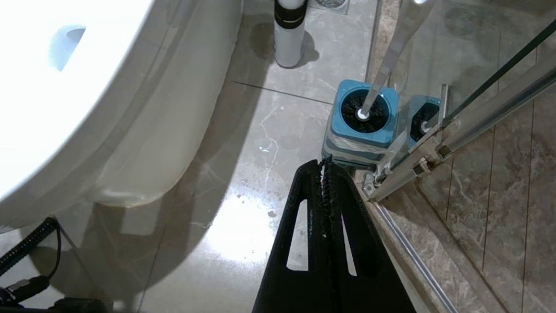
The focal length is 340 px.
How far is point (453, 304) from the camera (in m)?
0.557
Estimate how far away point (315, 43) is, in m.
0.734
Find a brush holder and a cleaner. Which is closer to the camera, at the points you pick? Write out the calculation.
Brush holder: pixel (365, 122), depth ≈ 52.8 cm
Cleaner: pixel (289, 30), depth ≈ 60.5 cm
Comparison: 52.8 < 60.5
Closer to the camera: brush holder
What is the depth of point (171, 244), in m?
0.618
